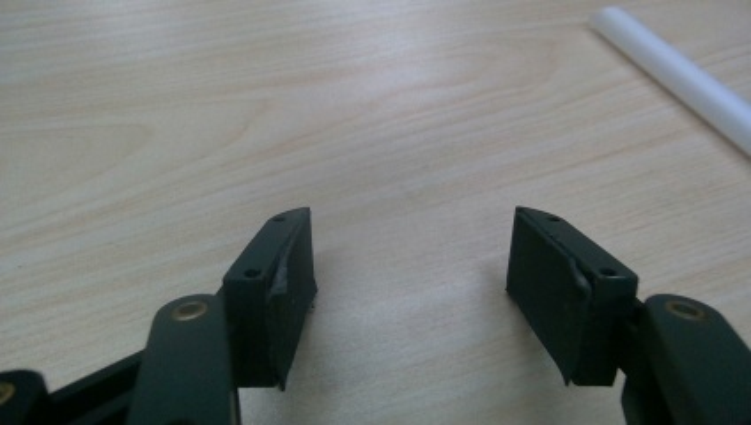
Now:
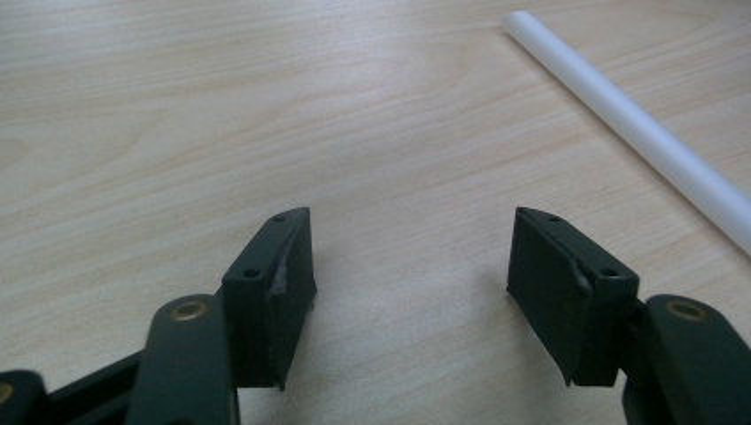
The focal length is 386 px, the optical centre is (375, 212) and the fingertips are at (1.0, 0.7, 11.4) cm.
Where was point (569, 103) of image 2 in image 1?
[665, 99]
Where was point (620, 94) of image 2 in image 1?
[723, 89]
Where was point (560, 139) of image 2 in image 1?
[659, 135]
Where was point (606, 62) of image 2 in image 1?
[705, 57]
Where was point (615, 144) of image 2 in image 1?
[717, 141]
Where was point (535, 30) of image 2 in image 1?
[627, 26]
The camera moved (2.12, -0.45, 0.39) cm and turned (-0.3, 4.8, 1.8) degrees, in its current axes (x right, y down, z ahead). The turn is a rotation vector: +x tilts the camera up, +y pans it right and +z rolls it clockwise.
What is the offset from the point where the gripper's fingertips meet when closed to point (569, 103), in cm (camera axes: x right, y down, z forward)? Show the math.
Match in image 1: (665, 99)
Lens distortion: small
Without the rotation = (665, 99) rotated by (0.3, -4.8, -1.8) degrees = (614, 95)
Parallax in x = 614 - 569 = 45 px
Pixels from centre = 614 - 375 = 239 px
Depth = (focal length × move right - pixels from centre × move ahead) / parallax = (386 × 2.12 - 239 × 0.39) / 45 = (818.32 - 93.21) / 45 = 725.11 / 45 = 16.1 cm
Right of the camera = (x - centre x) × depth / focal length = (569 - 375) × 16.1 / 386 = 8.1 cm
Down from the camera = (y - centre y) × depth / focal length = (103 - 212) × 16.1 / 386 = -4.5 cm
From the fingertips = (right, down, depth) - fingertips = (8.1, -4.5, 16.1) - (1.0, 0.7, 11.4) = (7.1, -5.2, 4.7) cm
Would closing now pinch that exact spot? no
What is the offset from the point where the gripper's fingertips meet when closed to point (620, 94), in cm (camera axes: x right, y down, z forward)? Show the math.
Match in image 1: (723, 89)
Lens distortion: small
Without the rotation = (723, 89) rotated by (0.3, -4.8, -1.8) degrees = (665, 85)
Parallax in x = 665 - 620 = 45 px
Pixels from centre = 665 - 375 = 290 px
Depth = (focal length × move right - pixels from centre × move ahead) / parallax = (386 × 2.12 - 290 × 0.39) / 45 = (818.32 - 113.1) / 45 = 705.22 / 45 = 15.7 cm
Right of the camera ≈ 10.1 cm
Down from the camera ≈ -4.9 cm
From the fingertips = (right, down, depth) - fingertips = (10.1, -4.9, 15.7) - (1.0, 0.7, 11.4) = (9.1, -5.6, 4.3) cm
Would closing now pinch that exact spot? no
